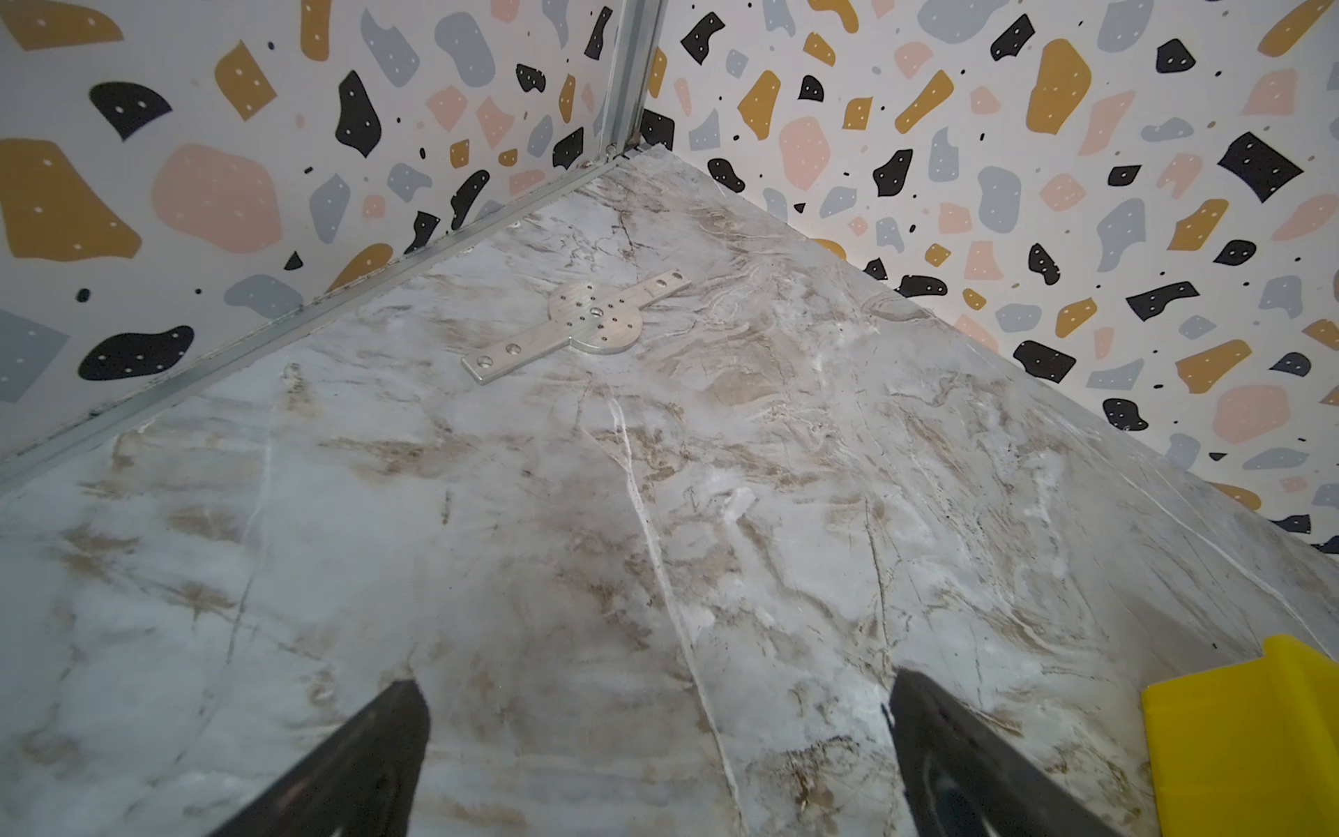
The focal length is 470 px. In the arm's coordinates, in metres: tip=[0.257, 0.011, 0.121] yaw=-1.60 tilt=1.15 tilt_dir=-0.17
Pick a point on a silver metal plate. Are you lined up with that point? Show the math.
Silver metal plate: pixel (593, 312)
Going straight down, the gripper lands at: (566, 770)
Offset right in the image ≈ -0.010 m, after correcting for the viewing angle (in raw pixels, the point is right of the landing spot)
Offset up in the image ≈ 0.253 m
Image right, in the arm's axes = (cos(yaw), sin(yaw)) = (cos(-1.60), sin(-1.60)) = (-0.029, -1.000)
Image up, in the arm's axes = (-sin(yaw), cos(yaw)) = (1.000, -0.029)
Move = offset right × image right + offset up × image up = -0.010 × (-0.029, -1.000) + 0.253 × (1.000, -0.029) = (0.253, 0.003) m
New position = tip + move = (0.257, 0.011) + (0.253, 0.003) = (0.510, 0.014) m
Length of the move = √(0.253² + 0.003²) = 0.253 m
Lined up (within 0.02 m)? 0.253 ≥ 0.02, so no
